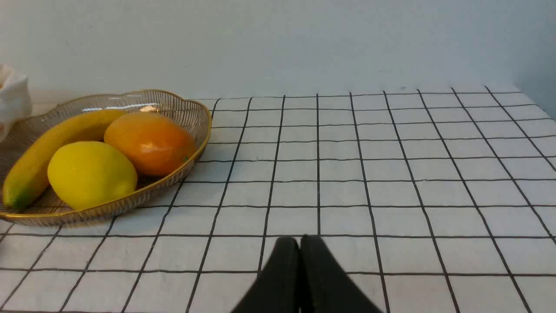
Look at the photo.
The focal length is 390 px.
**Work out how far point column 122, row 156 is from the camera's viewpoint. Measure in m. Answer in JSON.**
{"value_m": 0.370}

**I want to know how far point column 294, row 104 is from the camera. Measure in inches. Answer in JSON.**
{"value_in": 21.7}

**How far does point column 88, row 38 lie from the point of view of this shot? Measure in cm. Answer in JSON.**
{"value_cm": 54.4}

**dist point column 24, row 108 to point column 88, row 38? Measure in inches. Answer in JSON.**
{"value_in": 5.1}

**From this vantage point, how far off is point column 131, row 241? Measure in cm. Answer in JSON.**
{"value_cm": 35.2}

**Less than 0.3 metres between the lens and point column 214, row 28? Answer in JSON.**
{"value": false}

